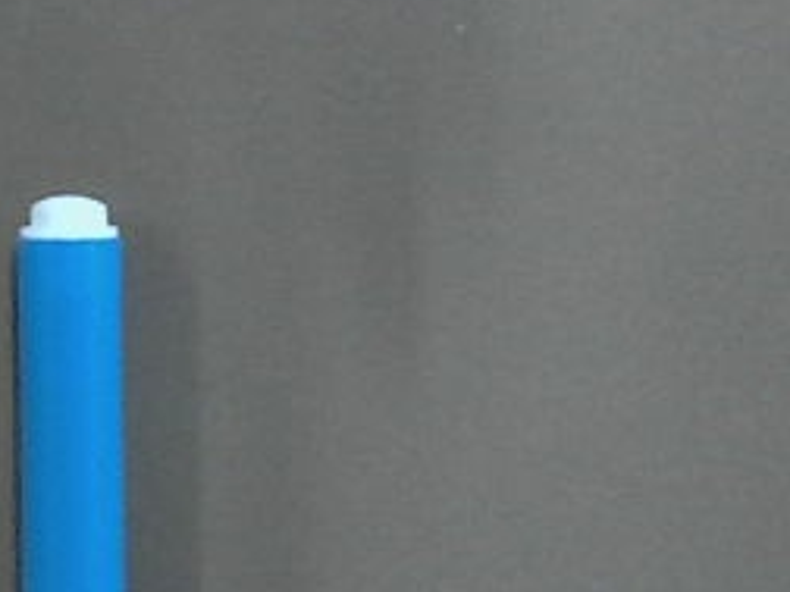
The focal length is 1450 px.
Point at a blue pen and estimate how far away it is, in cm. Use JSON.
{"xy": [70, 249], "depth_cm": 20.0}
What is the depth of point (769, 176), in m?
0.213
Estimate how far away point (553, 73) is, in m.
0.214
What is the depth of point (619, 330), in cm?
21.2
